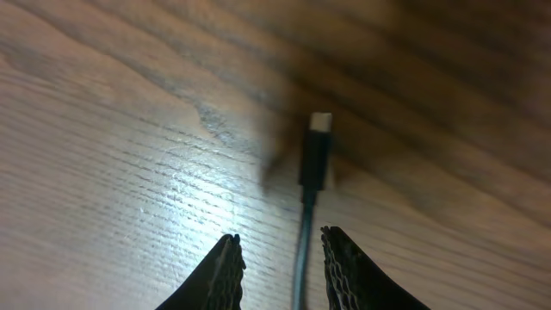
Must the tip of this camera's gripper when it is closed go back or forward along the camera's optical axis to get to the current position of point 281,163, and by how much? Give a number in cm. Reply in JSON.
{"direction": "forward", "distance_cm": 2.0}

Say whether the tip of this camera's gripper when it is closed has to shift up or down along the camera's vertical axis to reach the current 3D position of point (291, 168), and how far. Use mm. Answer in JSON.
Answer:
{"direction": "up", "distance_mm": 29}

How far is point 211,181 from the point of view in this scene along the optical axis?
0.118 m

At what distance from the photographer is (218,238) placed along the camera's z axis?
0.125 meters

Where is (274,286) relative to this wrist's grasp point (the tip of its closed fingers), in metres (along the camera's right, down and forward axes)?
(0.001, 0.027, 0.036)

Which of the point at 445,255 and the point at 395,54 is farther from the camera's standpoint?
the point at 445,255

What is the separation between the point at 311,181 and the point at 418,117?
0.160 feet

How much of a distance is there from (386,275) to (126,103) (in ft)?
0.354

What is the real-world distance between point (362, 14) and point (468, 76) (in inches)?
1.81

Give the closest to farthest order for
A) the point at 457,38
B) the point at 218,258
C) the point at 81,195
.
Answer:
1. the point at 218,258
2. the point at 457,38
3. the point at 81,195

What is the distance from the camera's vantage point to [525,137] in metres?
0.108

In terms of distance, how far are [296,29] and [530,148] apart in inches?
4.04

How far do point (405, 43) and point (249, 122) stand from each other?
0.213 feet

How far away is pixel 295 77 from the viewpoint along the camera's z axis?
10.6 centimetres

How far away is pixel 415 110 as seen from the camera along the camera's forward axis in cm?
10.7

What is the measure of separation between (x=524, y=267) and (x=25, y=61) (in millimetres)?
226

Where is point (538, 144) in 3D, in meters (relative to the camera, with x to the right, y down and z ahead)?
(0.104, -0.004, 0.108)

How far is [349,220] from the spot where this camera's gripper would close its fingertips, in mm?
42

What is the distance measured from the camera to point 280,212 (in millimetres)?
120

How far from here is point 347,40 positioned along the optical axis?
0.102 metres

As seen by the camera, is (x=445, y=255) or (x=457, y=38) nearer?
(x=457, y=38)

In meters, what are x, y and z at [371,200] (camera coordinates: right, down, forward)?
(0.041, 0.020, 0.117)

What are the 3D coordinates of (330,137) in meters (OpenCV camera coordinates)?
(0.023, -0.006, 0.111)

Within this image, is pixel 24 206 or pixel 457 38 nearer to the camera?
pixel 457 38

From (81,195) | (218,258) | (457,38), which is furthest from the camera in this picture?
(81,195)

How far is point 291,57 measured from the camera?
0.104 metres

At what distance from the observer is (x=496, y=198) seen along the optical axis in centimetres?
11.5
